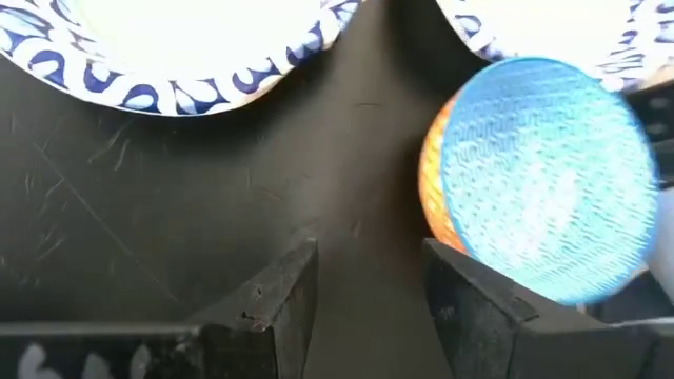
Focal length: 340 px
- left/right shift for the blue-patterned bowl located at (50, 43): Left: 12.9 cm.
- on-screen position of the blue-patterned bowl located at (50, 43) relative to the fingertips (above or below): Above.
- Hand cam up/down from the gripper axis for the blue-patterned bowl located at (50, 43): Up.
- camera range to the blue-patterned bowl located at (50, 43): 13.8 cm.
